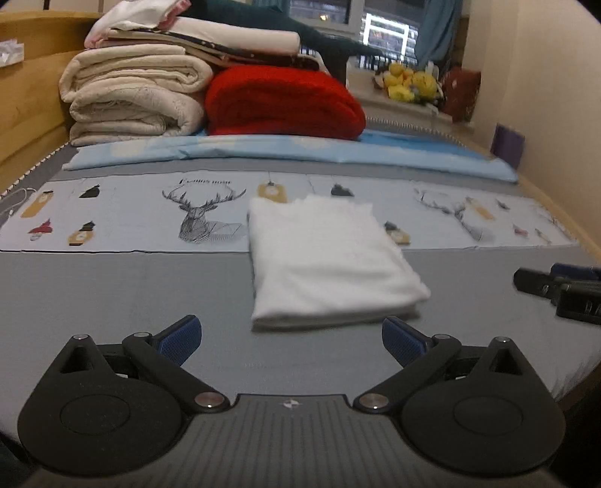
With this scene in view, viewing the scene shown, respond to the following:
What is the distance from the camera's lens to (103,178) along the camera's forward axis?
0.605m

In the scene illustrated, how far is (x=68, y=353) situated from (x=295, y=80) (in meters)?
0.937

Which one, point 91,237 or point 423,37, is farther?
point 423,37

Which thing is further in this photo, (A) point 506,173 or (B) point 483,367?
(A) point 506,173

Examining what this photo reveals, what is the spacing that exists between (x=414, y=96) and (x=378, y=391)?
5.850ft

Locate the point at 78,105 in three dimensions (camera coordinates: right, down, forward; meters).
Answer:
(-0.777, -0.529, 0.680)

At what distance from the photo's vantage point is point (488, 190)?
843 millimetres

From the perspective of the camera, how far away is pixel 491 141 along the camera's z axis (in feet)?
4.314

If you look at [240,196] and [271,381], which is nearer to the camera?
[271,381]

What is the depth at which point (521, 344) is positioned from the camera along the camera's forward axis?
1.057 feet

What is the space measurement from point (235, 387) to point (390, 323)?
20.5cm

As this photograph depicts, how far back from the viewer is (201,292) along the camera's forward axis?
0.365 meters

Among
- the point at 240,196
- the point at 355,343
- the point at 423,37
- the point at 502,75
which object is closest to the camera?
the point at 355,343

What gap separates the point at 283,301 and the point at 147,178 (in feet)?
1.709

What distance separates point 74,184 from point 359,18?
7.571 feet

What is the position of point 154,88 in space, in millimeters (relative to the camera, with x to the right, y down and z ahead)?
(-460, -543, 729)

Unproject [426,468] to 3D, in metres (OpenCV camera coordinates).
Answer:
(0.025, 0.041, 0.037)

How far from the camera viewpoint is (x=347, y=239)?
0.411 meters

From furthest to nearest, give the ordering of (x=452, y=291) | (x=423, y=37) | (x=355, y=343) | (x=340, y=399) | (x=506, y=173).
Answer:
1. (x=423, y=37)
2. (x=506, y=173)
3. (x=452, y=291)
4. (x=355, y=343)
5. (x=340, y=399)

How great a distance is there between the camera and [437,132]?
56.87 inches

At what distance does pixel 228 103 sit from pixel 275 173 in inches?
14.03

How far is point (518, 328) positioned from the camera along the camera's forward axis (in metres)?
0.348

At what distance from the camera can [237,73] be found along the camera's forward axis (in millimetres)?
793
